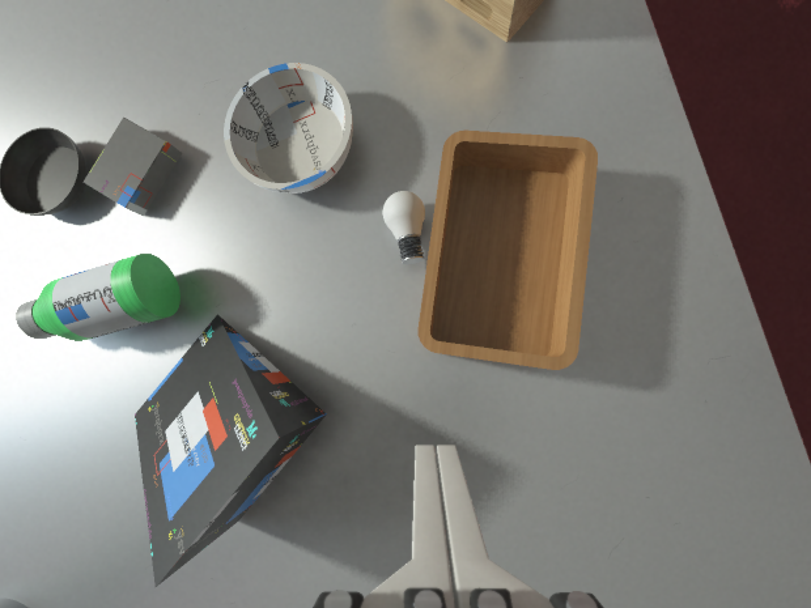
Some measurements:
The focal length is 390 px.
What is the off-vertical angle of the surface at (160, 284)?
0 degrees
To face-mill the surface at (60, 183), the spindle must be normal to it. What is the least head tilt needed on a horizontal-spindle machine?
90 degrees
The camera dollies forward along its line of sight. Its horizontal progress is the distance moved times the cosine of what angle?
80 degrees
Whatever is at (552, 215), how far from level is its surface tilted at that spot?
0 degrees
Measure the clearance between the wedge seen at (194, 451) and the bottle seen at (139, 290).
0.9 inches
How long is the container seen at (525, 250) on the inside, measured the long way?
5.1 inches
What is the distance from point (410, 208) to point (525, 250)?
3.4 inches
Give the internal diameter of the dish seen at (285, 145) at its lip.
3.4 inches
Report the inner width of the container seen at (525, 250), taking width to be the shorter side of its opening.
3.2 inches
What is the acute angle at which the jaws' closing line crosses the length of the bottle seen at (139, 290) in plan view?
14 degrees
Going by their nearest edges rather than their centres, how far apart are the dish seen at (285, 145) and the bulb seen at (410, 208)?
1.7 inches
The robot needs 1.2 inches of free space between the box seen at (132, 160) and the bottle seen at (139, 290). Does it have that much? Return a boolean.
true
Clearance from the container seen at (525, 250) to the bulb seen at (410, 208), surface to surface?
0.2 inches
